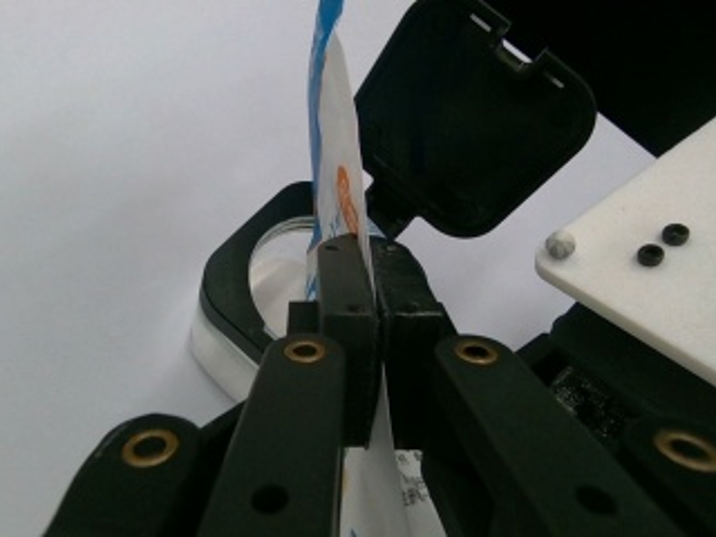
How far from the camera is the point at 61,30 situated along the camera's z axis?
283mm

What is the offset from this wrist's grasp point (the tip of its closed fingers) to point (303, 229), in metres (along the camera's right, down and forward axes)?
(-0.022, -0.018, 0.089)

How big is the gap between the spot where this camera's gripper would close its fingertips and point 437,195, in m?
0.092

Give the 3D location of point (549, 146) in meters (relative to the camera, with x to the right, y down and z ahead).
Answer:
(0.063, -0.040, 0.166)

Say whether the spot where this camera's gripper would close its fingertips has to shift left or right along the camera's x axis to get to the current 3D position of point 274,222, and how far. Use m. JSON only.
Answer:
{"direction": "left", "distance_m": 0.031}

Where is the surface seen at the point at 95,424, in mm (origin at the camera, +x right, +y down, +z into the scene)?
(-115, 68, 202)

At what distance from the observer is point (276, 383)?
2.62 inches

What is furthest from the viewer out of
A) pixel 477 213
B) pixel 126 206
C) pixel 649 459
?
pixel 126 206

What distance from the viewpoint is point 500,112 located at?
168 millimetres

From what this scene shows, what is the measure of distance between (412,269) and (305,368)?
4.2 cm

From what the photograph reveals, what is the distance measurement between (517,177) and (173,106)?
214 mm

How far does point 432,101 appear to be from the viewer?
0.175 m

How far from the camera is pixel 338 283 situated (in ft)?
0.306

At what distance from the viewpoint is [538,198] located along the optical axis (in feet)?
1.213

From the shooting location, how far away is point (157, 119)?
280mm

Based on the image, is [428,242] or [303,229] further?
[428,242]

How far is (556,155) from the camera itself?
6.59 inches

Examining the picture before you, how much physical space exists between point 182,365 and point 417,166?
5.57 inches

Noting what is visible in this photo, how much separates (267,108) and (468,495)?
290 mm

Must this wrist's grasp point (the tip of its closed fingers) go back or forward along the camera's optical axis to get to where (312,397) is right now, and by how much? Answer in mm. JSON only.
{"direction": "back", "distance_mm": 48}

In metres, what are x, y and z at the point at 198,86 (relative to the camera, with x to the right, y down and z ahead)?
(-0.102, -0.117, 0.302)

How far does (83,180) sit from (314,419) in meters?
0.243

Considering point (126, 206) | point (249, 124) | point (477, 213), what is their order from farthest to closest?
1. point (249, 124)
2. point (126, 206)
3. point (477, 213)

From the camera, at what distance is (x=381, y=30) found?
1.282 ft

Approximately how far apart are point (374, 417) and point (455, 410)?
0.023 meters

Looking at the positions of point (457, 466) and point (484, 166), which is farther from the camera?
point (484, 166)

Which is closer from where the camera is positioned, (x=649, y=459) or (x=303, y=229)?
(x=649, y=459)
